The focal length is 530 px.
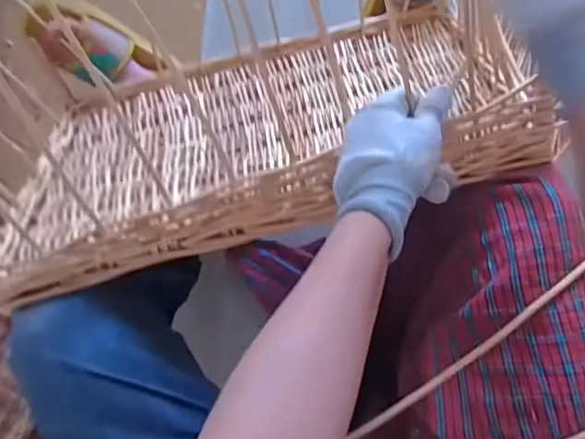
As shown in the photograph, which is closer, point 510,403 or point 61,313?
point 510,403

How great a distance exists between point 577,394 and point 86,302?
43.7cm

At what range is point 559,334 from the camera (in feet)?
1.400

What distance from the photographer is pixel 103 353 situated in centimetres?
49.1

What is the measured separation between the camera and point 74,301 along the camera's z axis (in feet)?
1.700

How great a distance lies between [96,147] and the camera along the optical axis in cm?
70.2

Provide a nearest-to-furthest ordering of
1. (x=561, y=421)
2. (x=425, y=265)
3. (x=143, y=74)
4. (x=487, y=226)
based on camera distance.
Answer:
(x=561, y=421) < (x=487, y=226) < (x=425, y=265) < (x=143, y=74)

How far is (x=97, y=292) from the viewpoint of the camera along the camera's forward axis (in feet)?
1.755

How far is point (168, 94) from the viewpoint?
0.742 m

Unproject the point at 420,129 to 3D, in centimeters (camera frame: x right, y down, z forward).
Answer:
(10.0, -7.0, 39.7)

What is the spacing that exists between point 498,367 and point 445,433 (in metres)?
0.074

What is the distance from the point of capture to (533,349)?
0.433m

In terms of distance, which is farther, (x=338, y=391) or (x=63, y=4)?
(x=63, y=4)

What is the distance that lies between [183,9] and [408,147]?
0.689 metres

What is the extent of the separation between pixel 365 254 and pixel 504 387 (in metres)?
0.200

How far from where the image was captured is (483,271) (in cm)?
47.2

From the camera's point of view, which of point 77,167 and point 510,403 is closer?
point 510,403

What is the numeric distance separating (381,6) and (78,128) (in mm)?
460

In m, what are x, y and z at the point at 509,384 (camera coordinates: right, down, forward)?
(0.187, 0.141, 0.439)

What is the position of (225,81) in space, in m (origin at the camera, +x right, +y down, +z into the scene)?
(-0.086, -0.187, 0.727)

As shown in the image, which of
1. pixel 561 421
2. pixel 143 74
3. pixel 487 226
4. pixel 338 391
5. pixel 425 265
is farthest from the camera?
pixel 143 74

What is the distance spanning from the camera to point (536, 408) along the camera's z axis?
1.400ft

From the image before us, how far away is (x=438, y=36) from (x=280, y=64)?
0.216 metres
